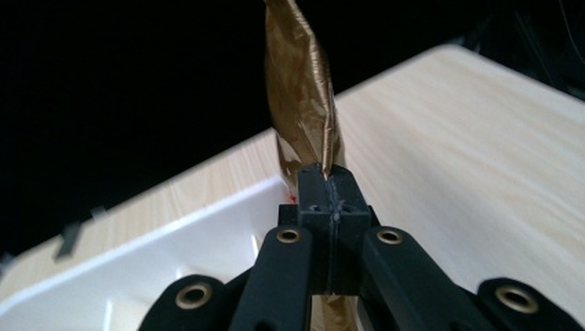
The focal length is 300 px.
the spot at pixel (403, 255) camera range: 0.064 m
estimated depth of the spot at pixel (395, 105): 0.329 m
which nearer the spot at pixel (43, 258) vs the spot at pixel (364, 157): the spot at pixel (364, 157)
